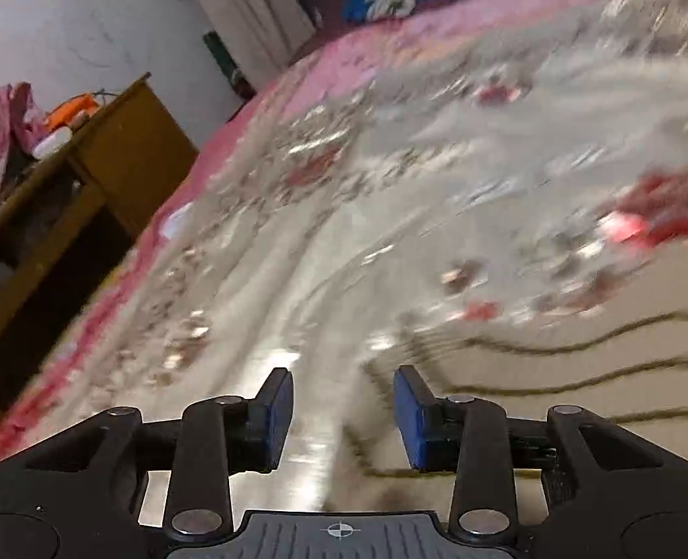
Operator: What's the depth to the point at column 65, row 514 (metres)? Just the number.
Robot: 0.054
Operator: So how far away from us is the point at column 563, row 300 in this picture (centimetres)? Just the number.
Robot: 29.5
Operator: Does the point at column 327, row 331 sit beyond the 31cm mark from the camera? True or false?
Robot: true
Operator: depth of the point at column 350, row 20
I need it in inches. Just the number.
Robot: 69.5
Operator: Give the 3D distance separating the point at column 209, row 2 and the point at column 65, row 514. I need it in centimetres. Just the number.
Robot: 232.1
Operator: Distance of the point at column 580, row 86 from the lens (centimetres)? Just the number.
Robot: 45.5
